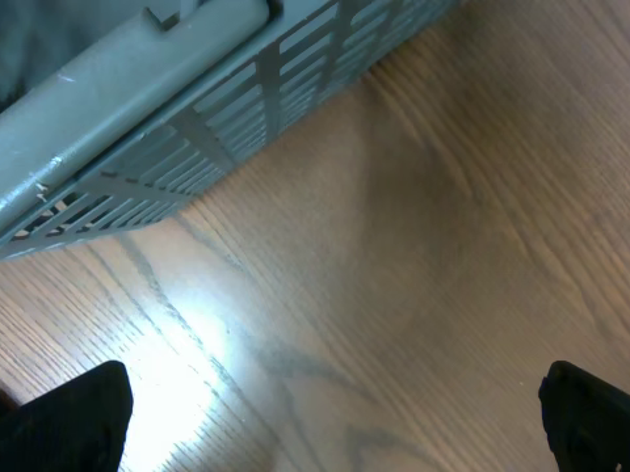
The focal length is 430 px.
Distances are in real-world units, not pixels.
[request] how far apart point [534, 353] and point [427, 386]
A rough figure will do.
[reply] ~4 inches
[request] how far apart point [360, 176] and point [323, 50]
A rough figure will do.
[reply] ~7 inches
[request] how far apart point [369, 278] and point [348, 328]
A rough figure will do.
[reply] ~2 inches
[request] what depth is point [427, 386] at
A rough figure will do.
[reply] ~14 inches
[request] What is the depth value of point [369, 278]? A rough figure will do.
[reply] ~14 inches
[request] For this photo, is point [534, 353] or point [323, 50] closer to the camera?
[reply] point [323, 50]
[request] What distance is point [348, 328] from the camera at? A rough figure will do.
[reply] ~14 inches
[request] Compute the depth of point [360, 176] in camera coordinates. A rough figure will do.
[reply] ~14 inches
